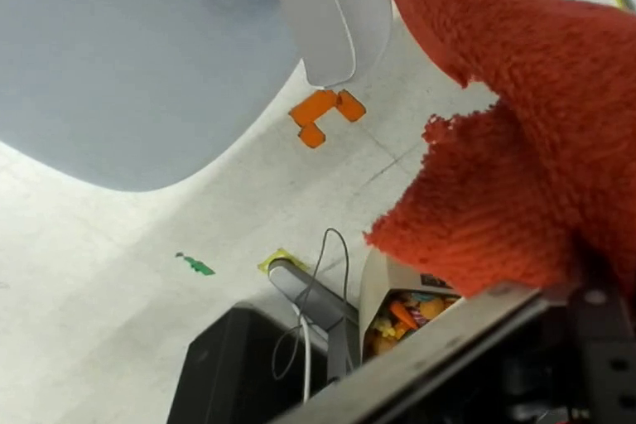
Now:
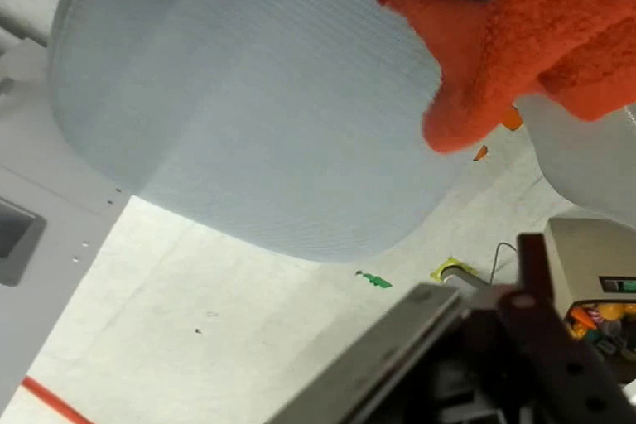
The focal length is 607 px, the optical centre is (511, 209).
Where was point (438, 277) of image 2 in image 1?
[265, 269]
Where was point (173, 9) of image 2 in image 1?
out of view
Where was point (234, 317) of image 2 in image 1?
[29, 292]
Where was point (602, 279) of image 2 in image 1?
[423, 275]
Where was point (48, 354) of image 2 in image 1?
out of view
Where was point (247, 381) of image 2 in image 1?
[35, 371]
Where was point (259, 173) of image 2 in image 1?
[44, 76]
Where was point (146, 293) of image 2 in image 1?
out of view
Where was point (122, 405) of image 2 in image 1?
out of view
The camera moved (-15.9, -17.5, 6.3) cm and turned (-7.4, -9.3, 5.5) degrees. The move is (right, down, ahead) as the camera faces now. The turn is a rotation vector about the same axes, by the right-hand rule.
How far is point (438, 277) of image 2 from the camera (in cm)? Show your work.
In image 1: (265, 269)
Lens distortion: small
Corrected for the turn = (265, 269) rotated by (7.4, 9.3, -5.5) degrees = (377, 207)
Shift in y = 207 - 277 = -70 px
Pixels from centre = 207 - 209 = -2 px
Depth = (focal length * move down - pixels from centre * move ahead) / shift = (607 * (-17.5) - (-2) * 6.3) / (-70) = (-10622.5 - (-12.6)) / (-70) = -10609.9 / (-70) = 151.6 cm
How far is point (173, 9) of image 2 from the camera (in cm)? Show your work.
In image 1: out of view, so can't triangulate
Estimated depth ≈ 63.4 cm
